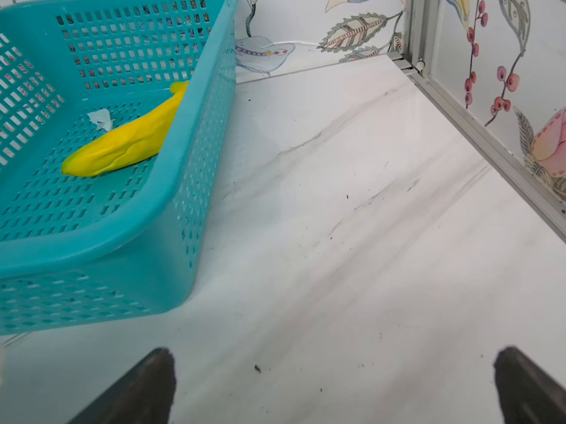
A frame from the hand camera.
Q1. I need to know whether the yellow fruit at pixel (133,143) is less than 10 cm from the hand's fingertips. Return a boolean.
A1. false

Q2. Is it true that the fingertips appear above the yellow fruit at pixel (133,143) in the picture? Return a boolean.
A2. false

